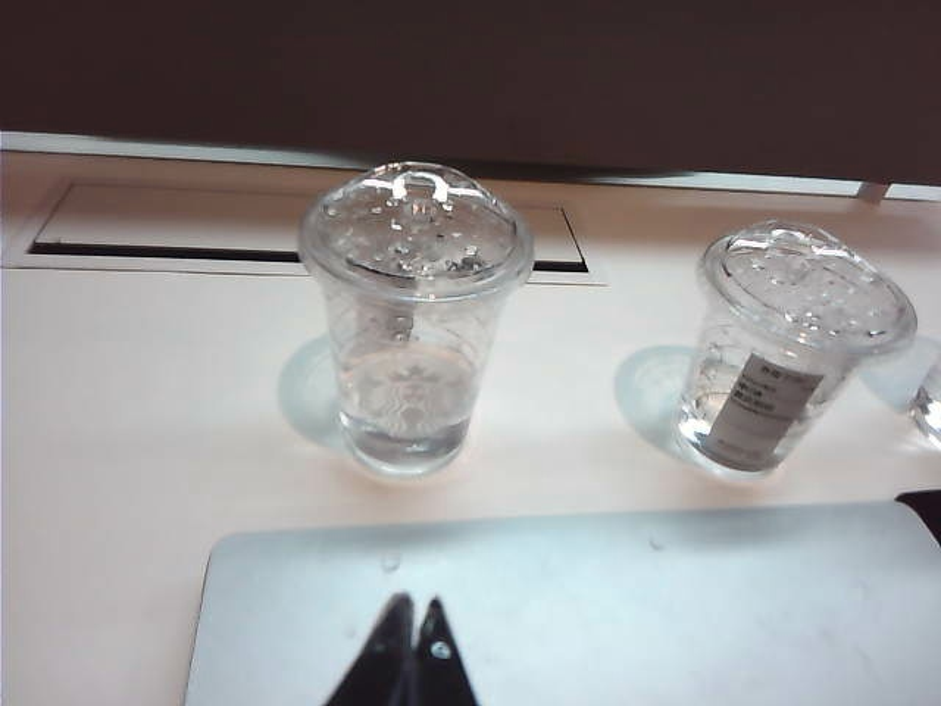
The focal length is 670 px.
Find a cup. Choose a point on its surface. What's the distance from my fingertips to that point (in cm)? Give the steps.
Where the fingertips would meet: pixel (417, 622), depth ≈ 9.5 cm
Cup: pixel (413, 315), depth ≈ 25.4 cm
Forward = object depth − fingertip depth = 25.4 − 9.5 = 15.9 cm
Right of the fingertips ≈ -1.7 cm
Down from the fingertips ≈ -5.3 cm
Total distance = √(forward² + right² + down²) = √(15.9² + (-1.7)² + (-5.3)²) = 16.8 cm
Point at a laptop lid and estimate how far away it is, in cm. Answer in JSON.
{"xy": [588, 603], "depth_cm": 26.9}
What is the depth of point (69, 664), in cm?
24.7
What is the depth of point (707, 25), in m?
0.51
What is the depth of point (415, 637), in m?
0.25
